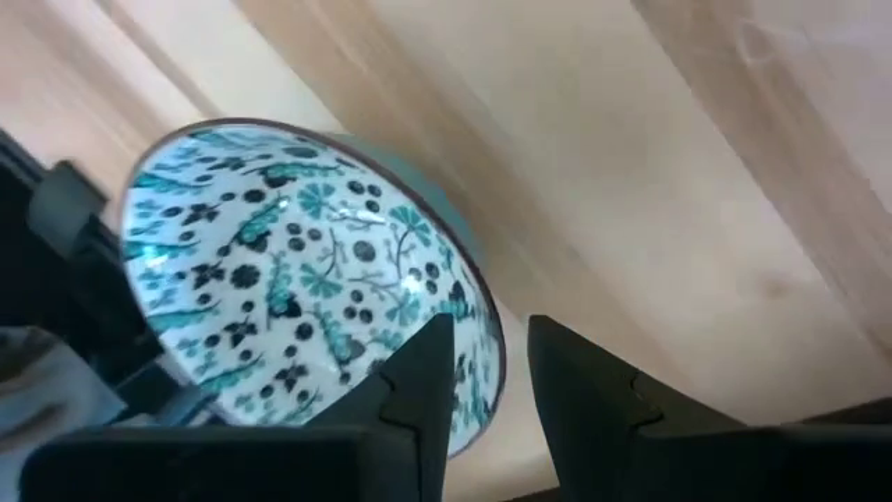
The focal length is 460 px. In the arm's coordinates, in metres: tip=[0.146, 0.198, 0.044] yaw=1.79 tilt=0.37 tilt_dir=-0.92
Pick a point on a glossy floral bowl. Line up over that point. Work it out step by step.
Glossy floral bowl: pixel (304, 246)
Spot straight below the gripper: (536, 230)
Gap right in the image ≈ -0.084 m
Gap up in the image ≈ -0.012 m
Image right, in the arm's axes = (cos(yaw), sin(yaw)) = (cos(1.79), sin(1.79)) = (-0.217, 0.976)
Image up, in the arm's axes = (-sin(yaw), cos(yaw)) = (-0.976, -0.217)
Move = gap right × image right + gap up × image up = -0.084 × (-0.217, 0.976) + (-0.012) × (-0.976, -0.217) = (0.030, -0.079) m
Goal = tip + move = (0.146, 0.198) + (0.030, -0.079) = (0.176, 0.119) m
Length of the move = √(0.030² + (-0.079)²) = 0.085 m
Lined up before moving (within 0.02 m)? 0.085 ≥ 0.02, so no
